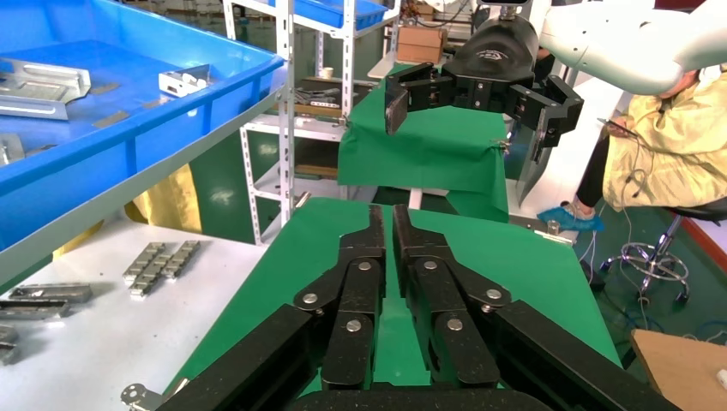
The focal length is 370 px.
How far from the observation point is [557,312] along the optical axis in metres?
0.536

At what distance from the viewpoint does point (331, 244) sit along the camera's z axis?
61.3cm

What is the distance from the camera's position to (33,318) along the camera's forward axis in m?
0.530

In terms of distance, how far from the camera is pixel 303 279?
21.34 inches

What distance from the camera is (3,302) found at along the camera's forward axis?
0.529 meters

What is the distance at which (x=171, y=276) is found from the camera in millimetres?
624

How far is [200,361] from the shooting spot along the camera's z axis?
0.418 meters
